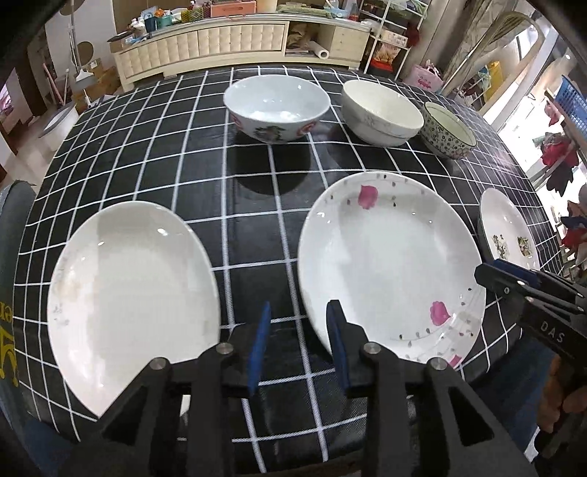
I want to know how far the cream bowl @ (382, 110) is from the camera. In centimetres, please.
Roughly 26.2 cm.
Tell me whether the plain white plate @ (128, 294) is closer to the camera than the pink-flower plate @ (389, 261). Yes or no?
yes
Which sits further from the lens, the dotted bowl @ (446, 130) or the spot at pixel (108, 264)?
The dotted bowl @ (446, 130).
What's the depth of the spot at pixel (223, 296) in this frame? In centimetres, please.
It's roughly 16.2 cm from the lens.
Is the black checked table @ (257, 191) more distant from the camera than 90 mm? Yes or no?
yes
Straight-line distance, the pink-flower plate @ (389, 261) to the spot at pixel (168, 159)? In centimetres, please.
Somewhere around 25.1 cm.
